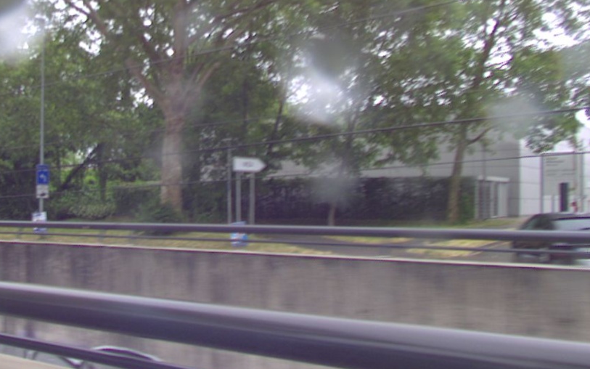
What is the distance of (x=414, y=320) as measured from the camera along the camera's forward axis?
33.1ft

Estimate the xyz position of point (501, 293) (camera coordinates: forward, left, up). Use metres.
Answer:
(9.57, -2.44, -1.29)

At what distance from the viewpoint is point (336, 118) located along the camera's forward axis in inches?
1891

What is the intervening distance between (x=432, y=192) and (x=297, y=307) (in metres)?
33.1

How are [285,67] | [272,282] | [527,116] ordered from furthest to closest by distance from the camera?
[285,67]
[527,116]
[272,282]

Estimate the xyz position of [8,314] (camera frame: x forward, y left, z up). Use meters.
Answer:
(14.15, 5.89, -2.64)

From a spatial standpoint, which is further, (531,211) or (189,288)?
(531,211)

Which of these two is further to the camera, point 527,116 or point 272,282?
point 527,116

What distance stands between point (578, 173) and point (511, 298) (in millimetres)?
35204

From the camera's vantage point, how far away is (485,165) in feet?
164

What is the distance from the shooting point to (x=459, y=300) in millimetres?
9843

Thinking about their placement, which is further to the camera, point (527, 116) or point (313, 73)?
point (313, 73)

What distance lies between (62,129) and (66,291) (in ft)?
125

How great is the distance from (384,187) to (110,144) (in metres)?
18.9

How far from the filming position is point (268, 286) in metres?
11.2

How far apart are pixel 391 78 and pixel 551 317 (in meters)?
28.6

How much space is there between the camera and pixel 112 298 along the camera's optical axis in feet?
41.8

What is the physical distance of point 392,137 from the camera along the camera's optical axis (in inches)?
1736

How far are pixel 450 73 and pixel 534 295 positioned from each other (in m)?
26.3

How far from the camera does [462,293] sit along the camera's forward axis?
979 centimetres

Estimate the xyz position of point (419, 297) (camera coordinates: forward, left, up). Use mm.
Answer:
(10054, -1567, -1446)

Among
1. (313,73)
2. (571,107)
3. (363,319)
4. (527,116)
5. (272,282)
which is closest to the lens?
(363,319)

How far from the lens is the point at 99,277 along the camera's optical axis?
42.1ft
